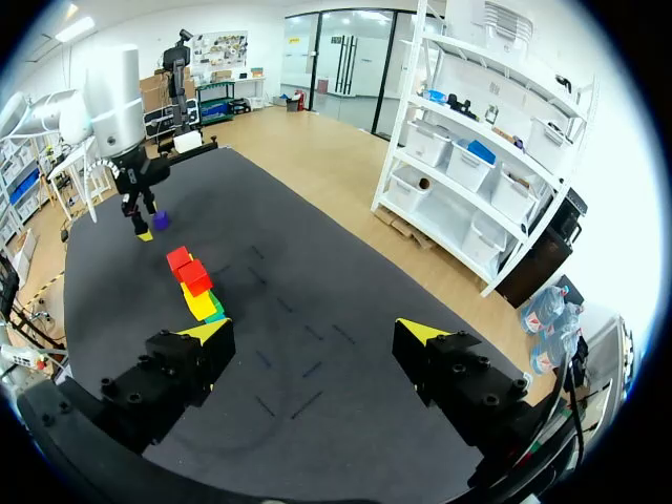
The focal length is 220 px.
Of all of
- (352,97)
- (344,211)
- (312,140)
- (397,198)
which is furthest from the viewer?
(352,97)

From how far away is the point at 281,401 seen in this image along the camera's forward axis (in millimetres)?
242

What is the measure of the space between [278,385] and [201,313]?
14.4 cm

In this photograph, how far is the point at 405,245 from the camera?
153.5cm

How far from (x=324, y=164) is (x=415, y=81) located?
1335 mm

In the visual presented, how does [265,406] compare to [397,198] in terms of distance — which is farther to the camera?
[397,198]

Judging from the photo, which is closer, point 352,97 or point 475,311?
point 475,311

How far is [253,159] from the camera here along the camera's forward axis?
7.076 feet

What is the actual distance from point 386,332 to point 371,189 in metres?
1.812

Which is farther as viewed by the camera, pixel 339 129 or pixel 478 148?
pixel 339 129

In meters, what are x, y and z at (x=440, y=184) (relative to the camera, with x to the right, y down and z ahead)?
(1.027, -0.521, 1.674)

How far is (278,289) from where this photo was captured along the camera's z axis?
367mm

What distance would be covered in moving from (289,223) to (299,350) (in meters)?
0.273

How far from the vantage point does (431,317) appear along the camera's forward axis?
356 mm

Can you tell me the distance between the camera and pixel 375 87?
265.9 cm

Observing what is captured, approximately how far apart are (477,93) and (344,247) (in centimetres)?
164.5

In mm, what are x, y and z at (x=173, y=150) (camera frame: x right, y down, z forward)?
(-1695, -1079, 1970)

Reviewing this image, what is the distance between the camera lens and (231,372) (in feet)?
0.851

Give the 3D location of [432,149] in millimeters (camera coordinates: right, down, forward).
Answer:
(683, -587, 1162)

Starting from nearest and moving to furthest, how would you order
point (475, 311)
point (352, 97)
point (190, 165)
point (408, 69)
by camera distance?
point (190, 165) → point (408, 69) → point (475, 311) → point (352, 97)

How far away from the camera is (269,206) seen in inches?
20.16

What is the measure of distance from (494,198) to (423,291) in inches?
42.66

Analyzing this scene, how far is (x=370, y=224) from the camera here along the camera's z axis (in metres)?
1.647
